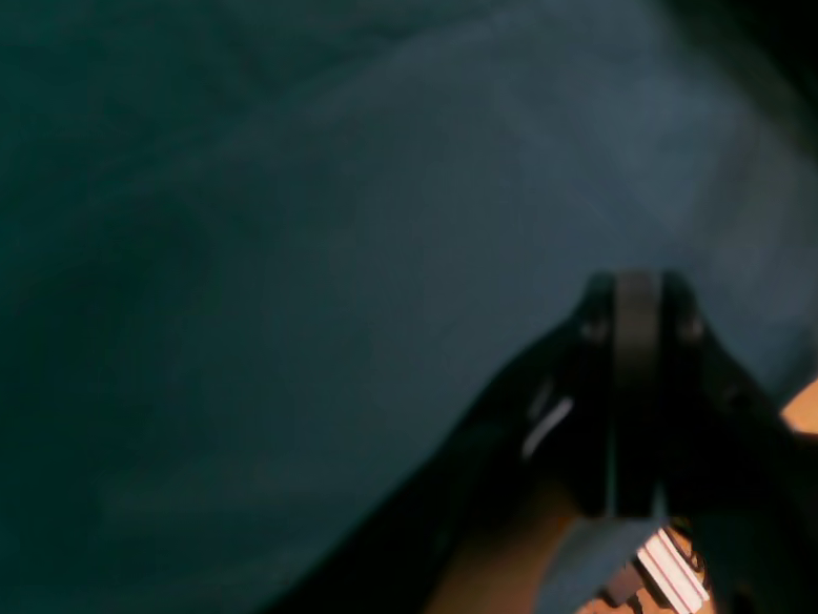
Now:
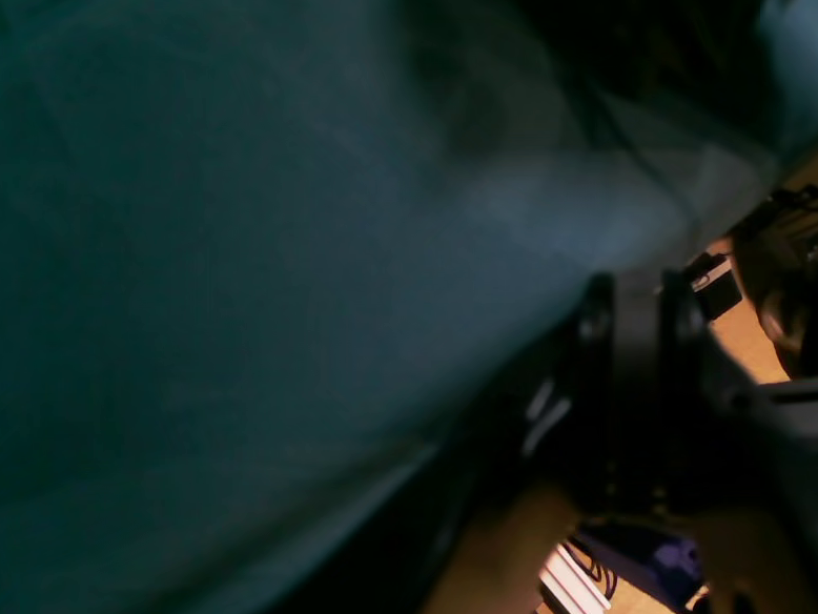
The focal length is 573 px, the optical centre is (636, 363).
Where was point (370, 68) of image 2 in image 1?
[621, 123]
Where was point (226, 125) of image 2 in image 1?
[494, 188]
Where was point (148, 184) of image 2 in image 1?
[428, 249]
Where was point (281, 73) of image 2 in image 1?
[542, 132]
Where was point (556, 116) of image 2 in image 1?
[791, 165]
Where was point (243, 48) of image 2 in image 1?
[510, 109]
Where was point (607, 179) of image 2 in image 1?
out of view
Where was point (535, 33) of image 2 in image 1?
[775, 75]
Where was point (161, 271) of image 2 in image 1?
[437, 335]
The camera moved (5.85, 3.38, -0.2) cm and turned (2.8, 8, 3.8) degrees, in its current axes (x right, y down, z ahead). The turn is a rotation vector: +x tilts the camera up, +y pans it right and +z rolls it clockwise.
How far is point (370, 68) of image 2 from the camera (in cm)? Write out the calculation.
In image 1: (621, 123)
Lens distortion: small
Corrected for the turn = (621, 123) rotated by (-2.8, -8, -3.8) degrees = (526, 156)
Disparity in x = 526 - 370 = 156 px
Pixels from centre = 526 - 636 = -110 px
Depth = (focal length · move right - pixels from centre · move ahead) / disparity = (573 · 5.85 - (-110) · (-0.2)) / 156 = (3352.05 - 22) / 156 = 3330.05 / 156 = 21.3 cm
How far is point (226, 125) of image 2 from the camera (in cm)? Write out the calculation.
In image 1: (494, 188)
Lens distortion: small
Corrected for the turn = (494, 188) rotated by (-2.8, -8, -3.8) degrees = (397, 224)
Disparity in x = 397 - 226 = 171 px
Pixels from centre = 397 - 636 = -239 px
Depth = (focal length · move right - pixels from centre · move ahead) / disparity = (573 · 5.85 - (-239) · (-0.2)) / 171 = (3352.05 - 47.8) / 171 = 3304.25 / 171 = 19.3 cm
